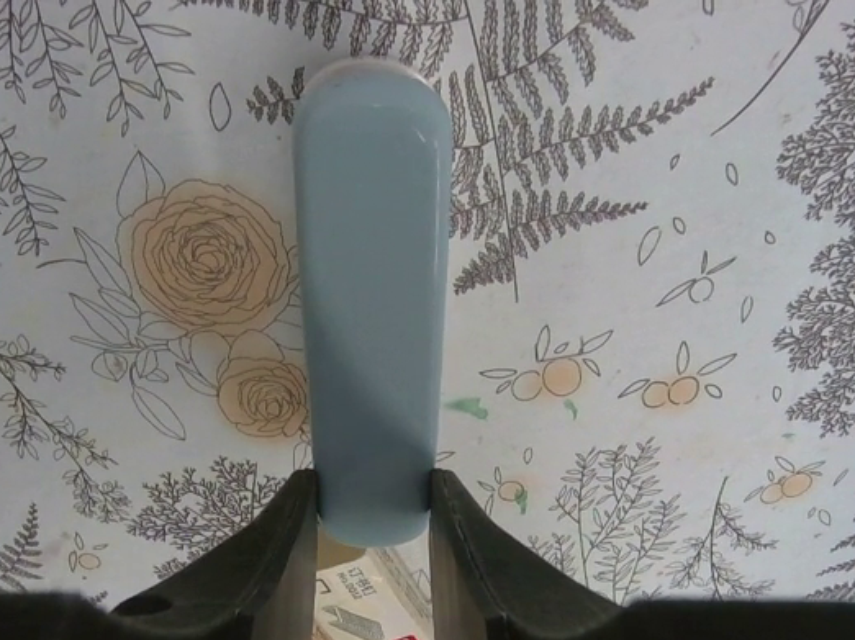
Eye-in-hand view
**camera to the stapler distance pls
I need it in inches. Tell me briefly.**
Looks like 4.7 in.

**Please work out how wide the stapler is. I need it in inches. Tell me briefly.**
About 1.1 in, judging by the image.

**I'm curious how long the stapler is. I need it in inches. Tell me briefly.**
4.0 in, roughly.

